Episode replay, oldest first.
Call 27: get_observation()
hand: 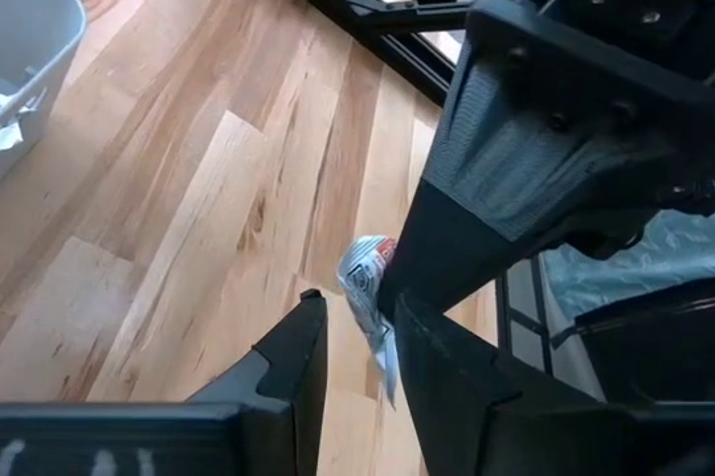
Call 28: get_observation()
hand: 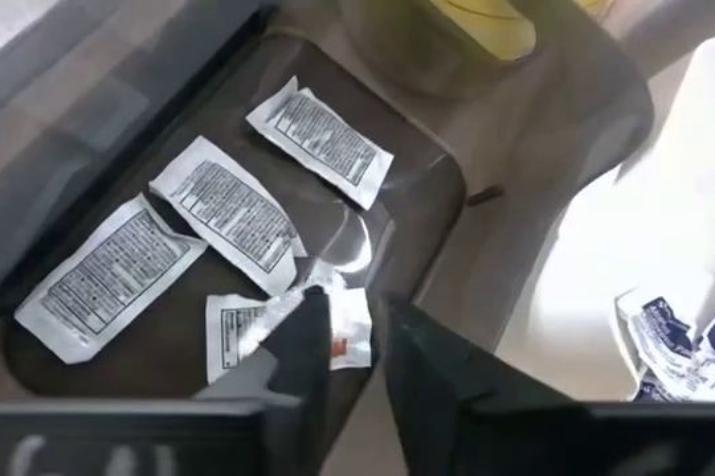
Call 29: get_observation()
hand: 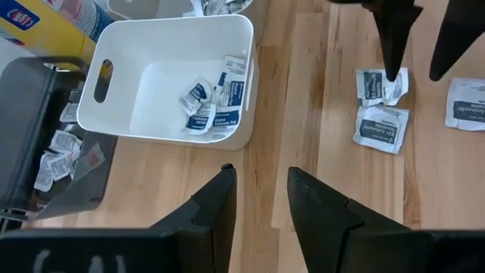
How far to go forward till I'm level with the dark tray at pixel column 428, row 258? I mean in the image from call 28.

8.0 centimeters

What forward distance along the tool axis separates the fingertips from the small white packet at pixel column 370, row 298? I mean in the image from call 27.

1.0 centimeters

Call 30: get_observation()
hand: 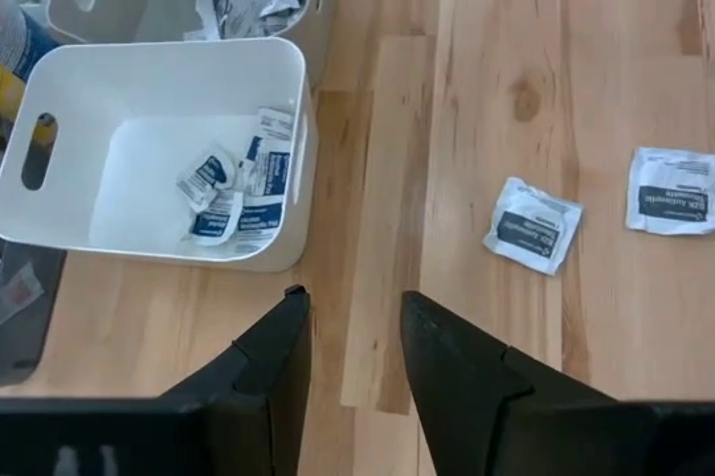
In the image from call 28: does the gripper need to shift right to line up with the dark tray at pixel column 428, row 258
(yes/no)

yes

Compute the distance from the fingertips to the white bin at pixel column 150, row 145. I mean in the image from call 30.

30.0 centimeters

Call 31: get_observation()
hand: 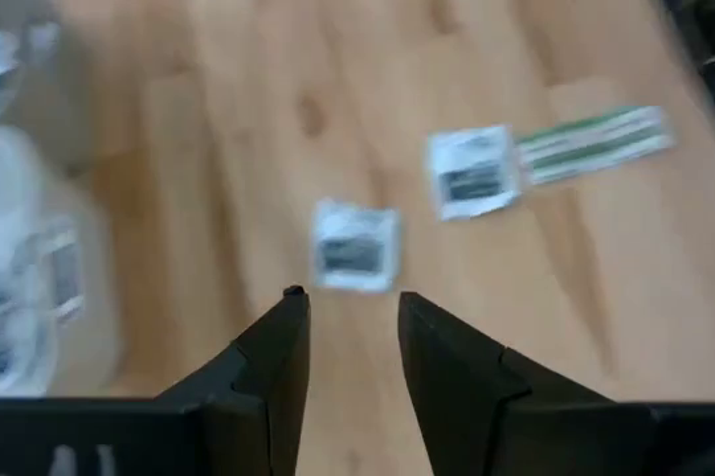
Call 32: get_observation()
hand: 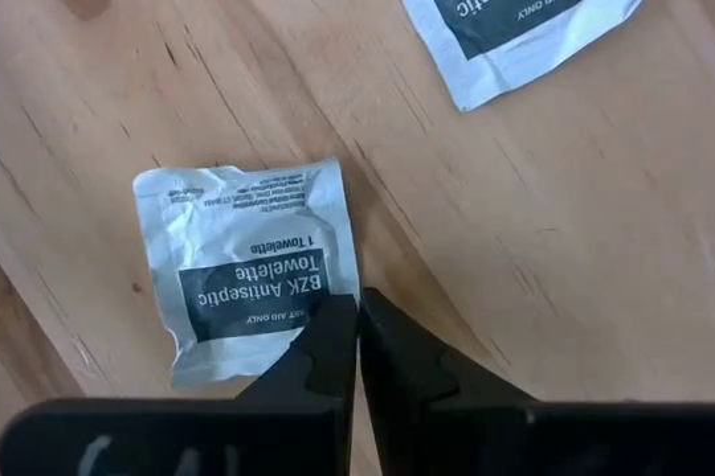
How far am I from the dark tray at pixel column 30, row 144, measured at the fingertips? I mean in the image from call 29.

41.2 centimeters

